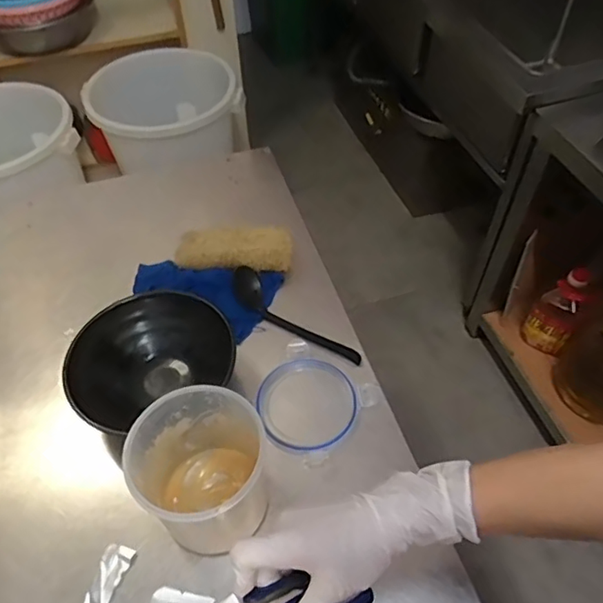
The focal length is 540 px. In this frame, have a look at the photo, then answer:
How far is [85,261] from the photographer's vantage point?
0.866m

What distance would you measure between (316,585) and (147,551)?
26.6 cm

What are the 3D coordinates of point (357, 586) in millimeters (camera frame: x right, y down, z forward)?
(39, 196, 370)

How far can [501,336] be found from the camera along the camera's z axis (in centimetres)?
162.4

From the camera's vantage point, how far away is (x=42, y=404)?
67.5 centimetres

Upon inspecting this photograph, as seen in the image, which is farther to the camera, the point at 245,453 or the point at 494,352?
the point at 494,352

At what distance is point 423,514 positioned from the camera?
37.7 cm

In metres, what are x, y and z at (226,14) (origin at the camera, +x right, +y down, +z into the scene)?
(-0.275, -1.056, 1.976)

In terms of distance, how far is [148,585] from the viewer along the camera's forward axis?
543 mm

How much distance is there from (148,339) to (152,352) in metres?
0.016

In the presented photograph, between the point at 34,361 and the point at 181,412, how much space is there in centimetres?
29.2

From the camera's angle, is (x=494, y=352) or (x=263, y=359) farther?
(x=494, y=352)

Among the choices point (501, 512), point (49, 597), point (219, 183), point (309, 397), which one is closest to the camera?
point (501, 512)

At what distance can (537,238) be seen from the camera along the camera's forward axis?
4.626ft

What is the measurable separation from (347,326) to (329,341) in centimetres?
3.7

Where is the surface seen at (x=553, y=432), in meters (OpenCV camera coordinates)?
(0.699, 0.364, 1.490)

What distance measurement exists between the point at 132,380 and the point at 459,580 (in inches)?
16.67

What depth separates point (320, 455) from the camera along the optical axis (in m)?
0.616

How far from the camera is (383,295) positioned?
6.279 ft

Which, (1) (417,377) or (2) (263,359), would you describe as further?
(1) (417,377)

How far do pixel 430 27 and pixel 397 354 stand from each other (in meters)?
0.976

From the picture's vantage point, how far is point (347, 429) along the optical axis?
25.39 inches

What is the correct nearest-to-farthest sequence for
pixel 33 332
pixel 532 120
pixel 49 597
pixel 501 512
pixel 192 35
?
pixel 501 512 → pixel 49 597 → pixel 33 332 → pixel 532 120 → pixel 192 35
